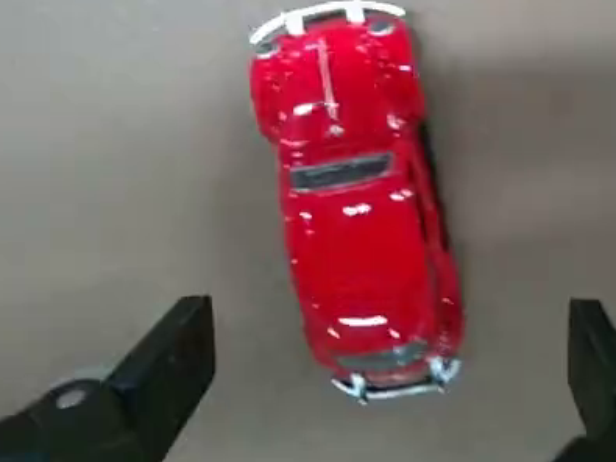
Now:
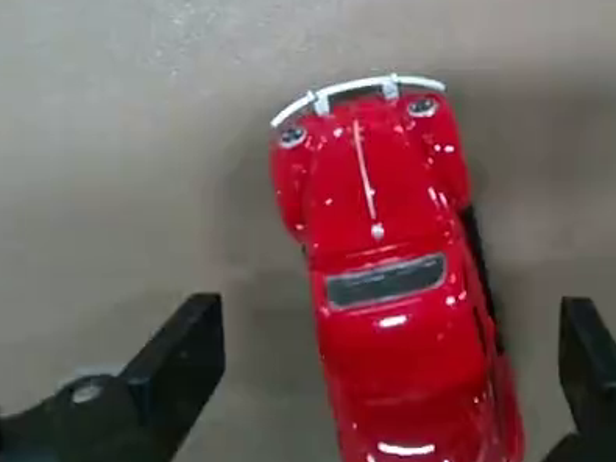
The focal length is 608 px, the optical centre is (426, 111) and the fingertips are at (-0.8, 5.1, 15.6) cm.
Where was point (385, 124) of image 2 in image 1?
[349, 42]
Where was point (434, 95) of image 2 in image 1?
[393, 19]
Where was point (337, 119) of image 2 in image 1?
[307, 36]
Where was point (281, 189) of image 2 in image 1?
[257, 96]
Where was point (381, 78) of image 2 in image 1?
[346, 2]
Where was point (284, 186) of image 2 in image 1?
[260, 93]
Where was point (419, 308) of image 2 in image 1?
[369, 196]
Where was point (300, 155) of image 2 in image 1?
[273, 65]
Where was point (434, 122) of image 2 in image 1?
[391, 41]
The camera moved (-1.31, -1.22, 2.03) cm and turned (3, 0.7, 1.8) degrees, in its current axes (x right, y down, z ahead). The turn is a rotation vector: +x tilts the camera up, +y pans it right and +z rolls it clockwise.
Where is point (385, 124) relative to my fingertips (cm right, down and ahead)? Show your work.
Same point in image 1: (349, 42)
Lens distortion: small
With the camera's turn undone = (349, 42) rotated by (-3, -0.7, -1.8) degrees = (340, 77)
Parallax in y = 77 − 124 = -47 px
Pixels from centre = 77 − 111 = -34 px
Depth = (focal length × move down − pixels from centre × move ahead) ÷ parallax = (608 × (-1.22) − (-34) × 2.03) ÷ (-47) = (-741.76 − (-69.02)) ÷ (-47) = -672.74 ÷ (-47) = 14.3 cm
Right of the camera = (x − centre x) × depth ÷ focal length = (385 − 426) × 14.3 ÷ 608 = -1.0 cm
Down from the camera = (y − centre y) × depth ÷ focal length = (124 − 111) × 14.3 ÷ 608 = 0.3 cm
Offset = (right, down, depth) − fingertips = (-1.0, 0.3, 14.3) − (-0.8, 5.1, 15.6) = (-0.2, -4.8, -1.3) cm
If I closed now, would that point be between the fingertips? no
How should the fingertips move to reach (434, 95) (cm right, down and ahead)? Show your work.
Same point in image 1: (393, 19)
Lens distortion: small
With the camera's turn undone = (393, 19) rotated by (-3, -0.7, -1.8) degrees = (383, 52)
Parallax in x = 383 − 434 = -51 px
Pixels from centre = 383 − 426 = -43 px
Depth = (focal length × move right − pixels from centre × move ahead) ÷ parallax = (608 × (-1.31) − (-43) × 2.03) ÷ (-51) = (-796.48 − (-87.29)) ÷ (-51) = -709.19 ÷ (-51) = 13.9 cm
Right of the camera = (x − centre x) × depth ÷ focal length = (434 − 426) × 13.9 ÷ 608 = 0.2 cm
Down from the camera = (y − centre y) × depth ÷ focal length = (95 − 111) × 13.9 ÷ 608 = -0.4 cm
Offset = (right, down, depth) − fingertips = (0.2, -0.4, 13.9) − (-0.8, 5.1, 15.6) = (1.0, -5.5, -1.7) cm
If I closed now, would that point be between the fingertips? no
